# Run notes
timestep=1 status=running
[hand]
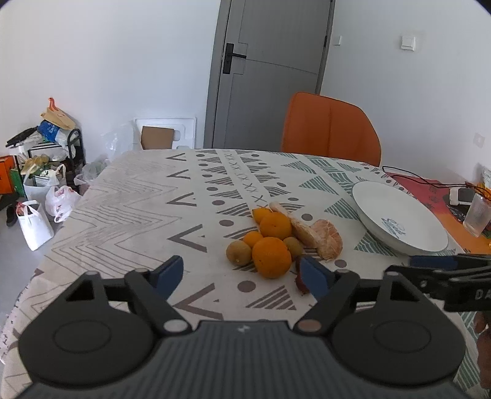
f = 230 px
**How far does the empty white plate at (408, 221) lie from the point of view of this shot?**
0.352 m

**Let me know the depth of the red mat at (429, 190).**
0.571 m

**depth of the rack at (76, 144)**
1.346 m

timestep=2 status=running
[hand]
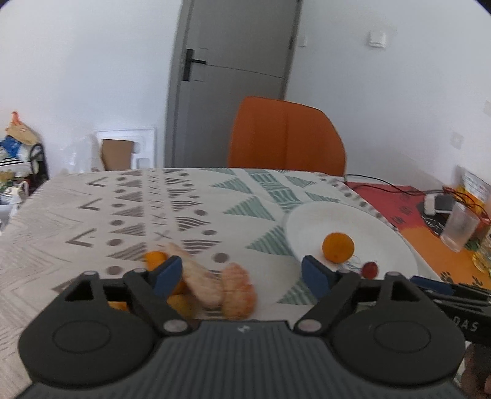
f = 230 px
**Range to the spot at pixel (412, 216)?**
0.486 m

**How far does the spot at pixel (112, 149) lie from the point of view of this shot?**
1.371 m

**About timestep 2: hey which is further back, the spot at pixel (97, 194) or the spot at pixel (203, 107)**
The spot at pixel (203, 107)

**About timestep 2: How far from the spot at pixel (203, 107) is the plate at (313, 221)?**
1.423 m

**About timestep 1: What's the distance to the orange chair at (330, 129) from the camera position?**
0.836 m

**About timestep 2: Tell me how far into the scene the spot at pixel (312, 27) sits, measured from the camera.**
1.195 m

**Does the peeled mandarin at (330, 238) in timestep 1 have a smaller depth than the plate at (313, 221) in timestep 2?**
Yes

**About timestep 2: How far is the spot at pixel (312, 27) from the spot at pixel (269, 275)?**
1.696 m

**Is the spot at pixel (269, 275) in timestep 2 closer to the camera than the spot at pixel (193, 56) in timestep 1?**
Yes

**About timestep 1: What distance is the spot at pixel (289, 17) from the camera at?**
1.243 m

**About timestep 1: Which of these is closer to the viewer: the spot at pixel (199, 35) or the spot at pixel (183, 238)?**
The spot at pixel (183, 238)

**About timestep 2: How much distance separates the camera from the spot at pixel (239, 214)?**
0.351 m

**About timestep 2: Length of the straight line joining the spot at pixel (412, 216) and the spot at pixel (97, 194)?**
0.718 m

